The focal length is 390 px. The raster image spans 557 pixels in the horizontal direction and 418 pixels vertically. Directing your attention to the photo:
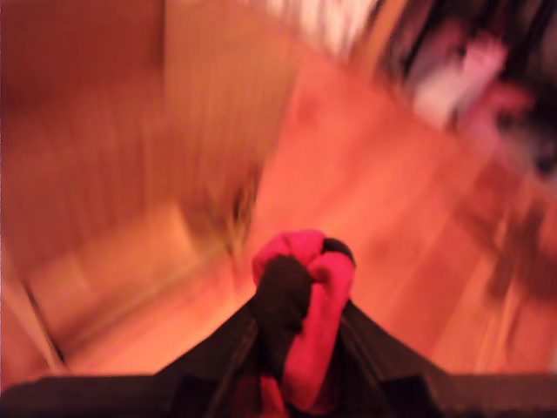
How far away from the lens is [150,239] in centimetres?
28.6

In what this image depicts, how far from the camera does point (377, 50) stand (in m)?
0.62

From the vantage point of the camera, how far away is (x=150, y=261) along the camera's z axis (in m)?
0.28

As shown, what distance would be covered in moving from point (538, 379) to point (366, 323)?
0.158 ft

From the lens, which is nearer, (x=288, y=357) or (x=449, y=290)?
(x=288, y=357)

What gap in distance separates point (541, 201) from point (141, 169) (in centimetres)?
49.8

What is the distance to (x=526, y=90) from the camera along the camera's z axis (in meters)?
2.29

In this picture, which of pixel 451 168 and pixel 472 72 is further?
pixel 472 72

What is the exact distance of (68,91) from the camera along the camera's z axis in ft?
0.78

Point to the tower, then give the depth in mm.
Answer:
(318, 338), 93 mm

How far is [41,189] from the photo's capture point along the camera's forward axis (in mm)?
142

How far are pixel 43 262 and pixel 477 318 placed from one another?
1.111 feet

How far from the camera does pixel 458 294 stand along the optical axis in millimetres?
362

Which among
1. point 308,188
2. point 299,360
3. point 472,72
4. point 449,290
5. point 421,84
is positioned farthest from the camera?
point 472,72

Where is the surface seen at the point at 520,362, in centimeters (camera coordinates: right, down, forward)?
(20.0, 12.6, 33.0)

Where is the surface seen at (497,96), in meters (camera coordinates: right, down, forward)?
(1.297, -0.697, 2.369)

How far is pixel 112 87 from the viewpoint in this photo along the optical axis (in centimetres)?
25.7

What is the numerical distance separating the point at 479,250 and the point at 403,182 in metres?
0.11
